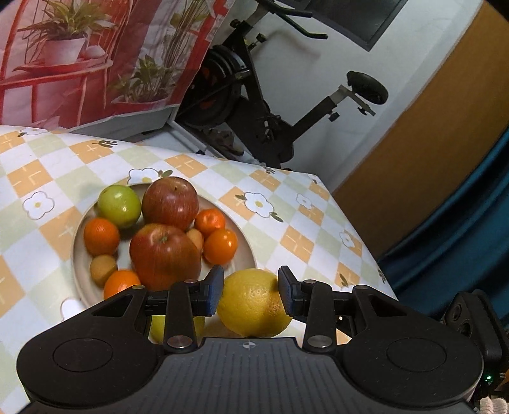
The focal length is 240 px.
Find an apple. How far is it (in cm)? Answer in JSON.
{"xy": [170, 202], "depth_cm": 22.6}
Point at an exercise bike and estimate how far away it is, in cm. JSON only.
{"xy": [212, 101], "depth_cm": 116.0}
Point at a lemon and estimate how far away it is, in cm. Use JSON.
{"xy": [250, 308], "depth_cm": 14.6}
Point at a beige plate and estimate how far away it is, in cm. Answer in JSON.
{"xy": [91, 294], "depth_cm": 16.4}
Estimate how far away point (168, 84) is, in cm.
93.6
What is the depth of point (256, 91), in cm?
105.5
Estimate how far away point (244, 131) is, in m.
1.202
